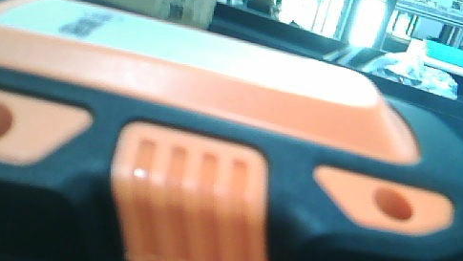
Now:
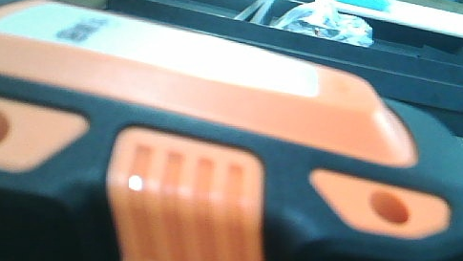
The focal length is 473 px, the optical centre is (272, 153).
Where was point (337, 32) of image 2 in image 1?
[419, 83]
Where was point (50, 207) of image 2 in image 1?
on the gripper
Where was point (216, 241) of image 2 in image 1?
moved
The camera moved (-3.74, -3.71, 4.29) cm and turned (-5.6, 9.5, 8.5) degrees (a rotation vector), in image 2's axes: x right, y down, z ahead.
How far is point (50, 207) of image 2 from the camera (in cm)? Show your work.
Same point in image 1: it moves with the camera, so can't triangulate
Depth by eye ≈ 5.7 cm
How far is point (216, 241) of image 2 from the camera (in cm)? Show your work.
Same point in image 1: it moved, so can't triangulate
Depth by eye ≈ 6.1 cm
